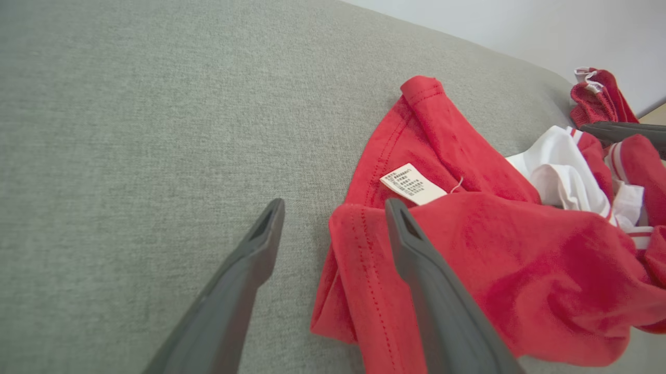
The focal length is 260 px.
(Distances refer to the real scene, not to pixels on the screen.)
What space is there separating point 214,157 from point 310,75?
0.313ft

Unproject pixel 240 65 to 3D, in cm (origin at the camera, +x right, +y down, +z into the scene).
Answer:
(-5.9, -7.5, 16.5)

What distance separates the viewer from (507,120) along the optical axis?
10.06 inches

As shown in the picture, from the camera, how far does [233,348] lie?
63 millimetres

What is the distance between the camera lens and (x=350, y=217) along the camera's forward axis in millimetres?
114

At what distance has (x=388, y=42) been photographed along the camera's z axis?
0.256 meters

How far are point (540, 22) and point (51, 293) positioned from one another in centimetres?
84.3

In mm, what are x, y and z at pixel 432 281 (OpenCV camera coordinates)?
(27, 27, 67)

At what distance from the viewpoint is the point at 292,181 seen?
0.136 meters

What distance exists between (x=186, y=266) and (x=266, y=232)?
0.045 metres

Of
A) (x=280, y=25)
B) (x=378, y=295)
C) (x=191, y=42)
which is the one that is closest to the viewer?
(x=378, y=295)

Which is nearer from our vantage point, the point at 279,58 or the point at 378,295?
the point at 378,295

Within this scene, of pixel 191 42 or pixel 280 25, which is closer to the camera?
pixel 191 42

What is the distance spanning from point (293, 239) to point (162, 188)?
0.064 meters

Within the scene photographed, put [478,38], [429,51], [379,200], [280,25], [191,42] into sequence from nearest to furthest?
[379,200], [191,42], [280,25], [429,51], [478,38]

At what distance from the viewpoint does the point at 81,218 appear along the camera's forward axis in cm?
9.8

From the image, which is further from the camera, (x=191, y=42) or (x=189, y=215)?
(x=191, y=42)

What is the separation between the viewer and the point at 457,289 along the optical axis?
0.207 ft

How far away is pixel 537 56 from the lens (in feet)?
2.095

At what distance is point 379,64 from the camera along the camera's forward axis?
224 mm

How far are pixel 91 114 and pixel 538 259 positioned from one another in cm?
24.1

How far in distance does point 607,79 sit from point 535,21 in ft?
1.121

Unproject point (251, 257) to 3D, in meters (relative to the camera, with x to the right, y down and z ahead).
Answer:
(-0.024, 0.024, 0.077)
